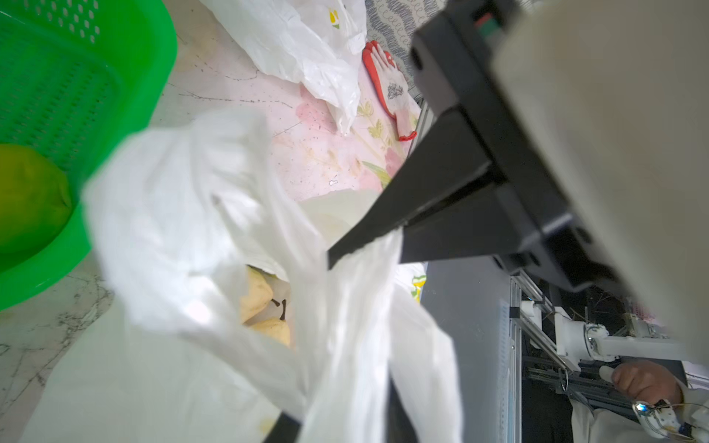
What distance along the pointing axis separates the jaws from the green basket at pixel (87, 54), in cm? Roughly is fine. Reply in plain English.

To be level with the green basket at pixel (87, 54), the gripper must still advance 23 cm.

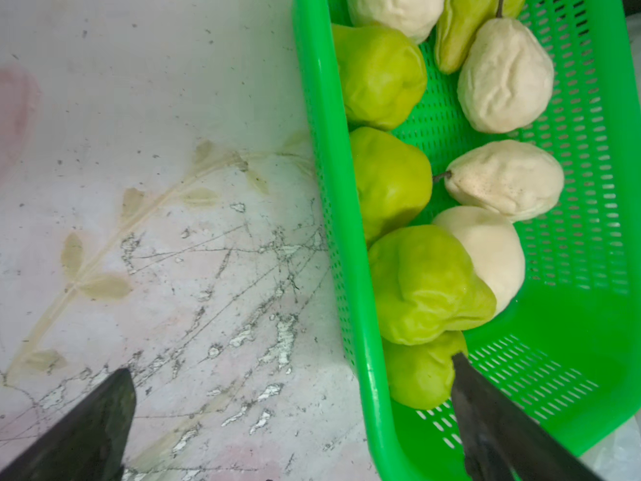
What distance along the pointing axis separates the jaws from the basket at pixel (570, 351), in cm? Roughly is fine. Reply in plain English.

To be level with the basket at pixel (570, 351), the gripper must still advance 13 cm.

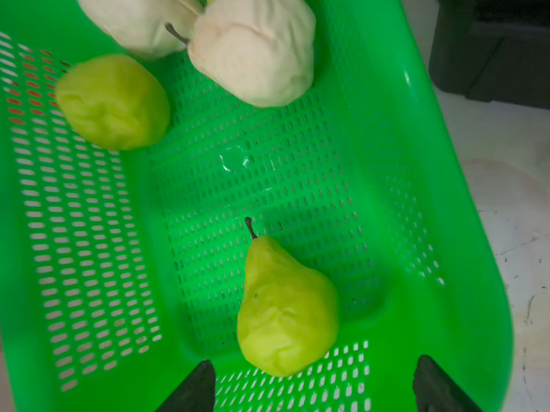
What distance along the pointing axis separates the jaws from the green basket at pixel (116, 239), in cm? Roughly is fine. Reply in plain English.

To be level with the green basket at pixel (116, 239), the gripper must still advance 13 cm.

